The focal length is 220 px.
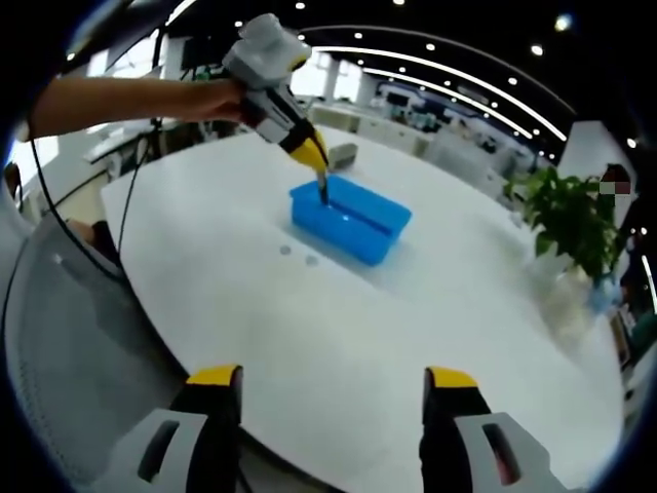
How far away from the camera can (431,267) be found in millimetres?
329

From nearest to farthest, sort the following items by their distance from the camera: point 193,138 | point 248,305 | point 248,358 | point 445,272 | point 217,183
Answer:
point 248,358 → point 248,305 → point 445,272 → point 217,183 → point 193,138

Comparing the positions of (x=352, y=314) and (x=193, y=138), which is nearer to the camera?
(x=352, y=314)

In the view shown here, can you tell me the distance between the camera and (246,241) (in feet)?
0.958

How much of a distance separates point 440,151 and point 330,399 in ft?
5.237

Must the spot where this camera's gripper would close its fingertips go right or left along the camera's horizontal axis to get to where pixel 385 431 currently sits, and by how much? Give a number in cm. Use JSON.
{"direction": "right", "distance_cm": 4.5}

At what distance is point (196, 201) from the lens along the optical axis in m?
0.346

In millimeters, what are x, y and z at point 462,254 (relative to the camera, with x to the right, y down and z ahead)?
(263, -12, 381)

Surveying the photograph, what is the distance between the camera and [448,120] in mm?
3533

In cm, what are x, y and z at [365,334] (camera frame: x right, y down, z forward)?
(3.7, 8.0, 22.3)

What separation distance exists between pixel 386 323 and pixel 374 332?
0.021m

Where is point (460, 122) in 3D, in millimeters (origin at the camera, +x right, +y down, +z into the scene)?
(2828, -3019, 3443)

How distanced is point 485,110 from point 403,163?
478.8 centimetres

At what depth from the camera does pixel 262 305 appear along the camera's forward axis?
0.225 m

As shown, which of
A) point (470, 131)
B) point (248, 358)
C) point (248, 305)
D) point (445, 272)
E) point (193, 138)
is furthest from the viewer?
point (470, 131)

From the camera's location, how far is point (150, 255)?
0.771 ft

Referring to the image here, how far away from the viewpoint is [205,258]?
0.255 meters

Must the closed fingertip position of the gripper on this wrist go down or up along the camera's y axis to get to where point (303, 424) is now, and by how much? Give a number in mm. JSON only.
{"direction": "down", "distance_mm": 77}

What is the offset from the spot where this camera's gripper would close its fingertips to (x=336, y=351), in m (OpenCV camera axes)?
(0.001, 0.029, 0.077)

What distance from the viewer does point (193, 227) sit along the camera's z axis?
0.293 meters

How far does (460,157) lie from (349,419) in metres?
1.592

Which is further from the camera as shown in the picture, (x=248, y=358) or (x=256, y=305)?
(x=256, y=305)

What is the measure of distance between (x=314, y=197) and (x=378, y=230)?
0.414ft

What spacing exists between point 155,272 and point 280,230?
0.197 meters

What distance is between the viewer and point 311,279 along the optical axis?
0.265 m

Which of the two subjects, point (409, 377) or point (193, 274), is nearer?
point (409, 377)

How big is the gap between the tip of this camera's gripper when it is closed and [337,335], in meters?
0.093
